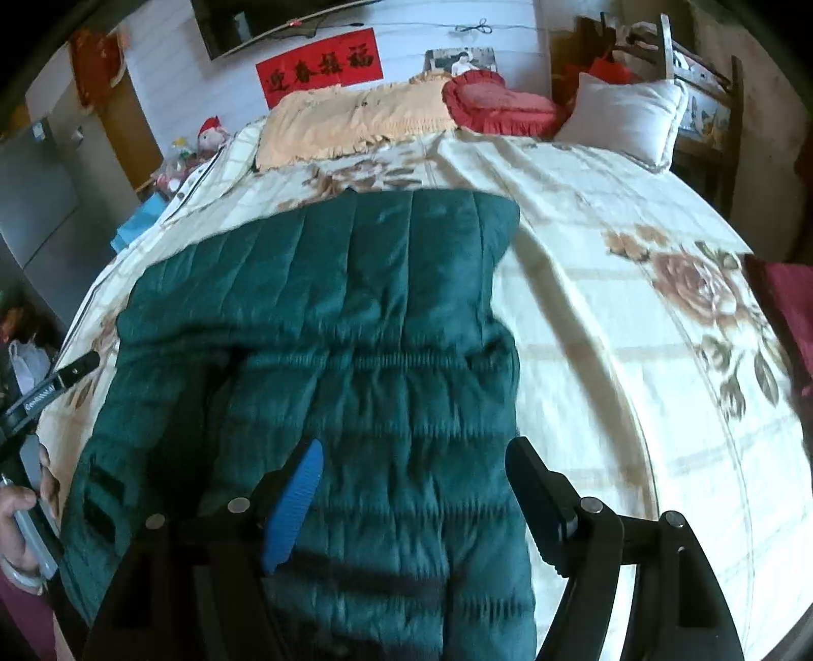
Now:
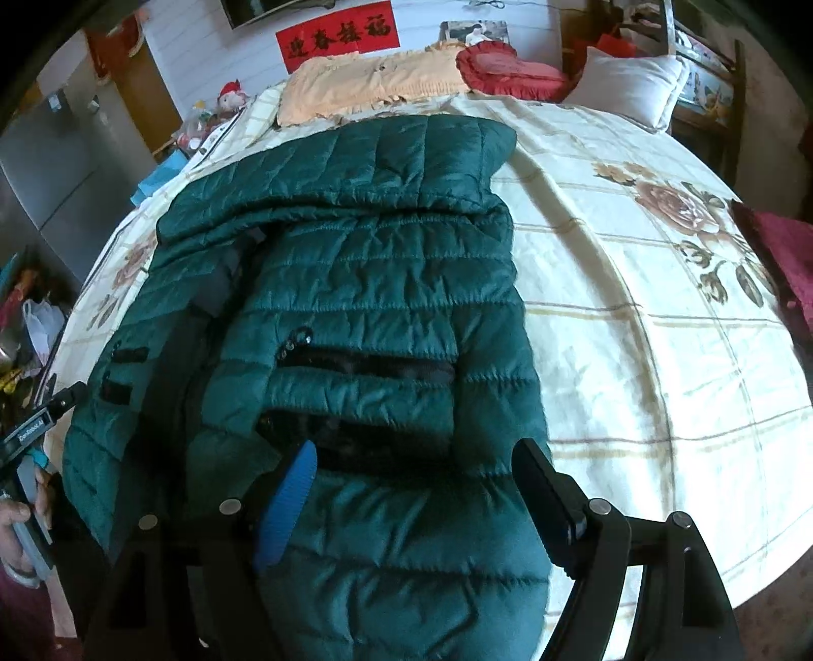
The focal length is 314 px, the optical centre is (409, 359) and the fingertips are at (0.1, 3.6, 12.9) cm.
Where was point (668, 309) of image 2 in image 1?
[684, 450]
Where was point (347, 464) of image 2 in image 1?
out of view
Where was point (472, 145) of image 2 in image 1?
[469, 247]
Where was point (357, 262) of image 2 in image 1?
[330, 434]
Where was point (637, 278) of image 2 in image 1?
[655, 415]
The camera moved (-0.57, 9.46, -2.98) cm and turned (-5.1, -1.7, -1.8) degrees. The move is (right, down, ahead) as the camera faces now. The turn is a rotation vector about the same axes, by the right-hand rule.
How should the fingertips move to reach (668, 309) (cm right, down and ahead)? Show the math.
Same point in image 1: (684, 450)
Lens distortion: too large to triangulate
Estimated depth ≈ 17.8 cm
Right of the camera ≈ 20.0 cm
Down from the camera ≈ -3.8 cm
From the fingertips = (right, down, depth) - fingertips = (20.0, -3.8, 17.8) - (0.1, 3.6, 12.9) = (19.9, -7.4, 4.9) cm
Between the fingers? no
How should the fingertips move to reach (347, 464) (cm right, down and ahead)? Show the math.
Same point in image 1: out of view, so can't triangulate
Estimated depth ≈ 14.2 cm
Right of the camera ≈ -2.9 cm
Down from the camera ≈ 5.0 cm
From the fingertips = (right, down, depth) - fingertips = (-2.9, 5.0, 14.2) - (0.1, 3.6, 12.9) = (-3.0, 1.4, 1.3) cm
Between the fingers? maybe
